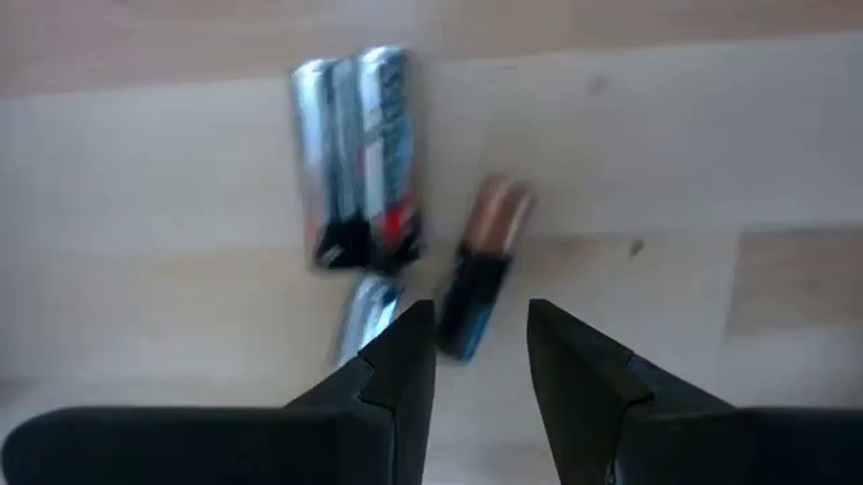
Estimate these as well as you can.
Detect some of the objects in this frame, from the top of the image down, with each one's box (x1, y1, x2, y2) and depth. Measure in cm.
silver battery: [356, 46, 415, 253]; 10.9 cm
black and copper battery: [438, 175, 535, 361]; 11.4 cm
silver battery: [332, 273, 405, 366]; 12.1 cm

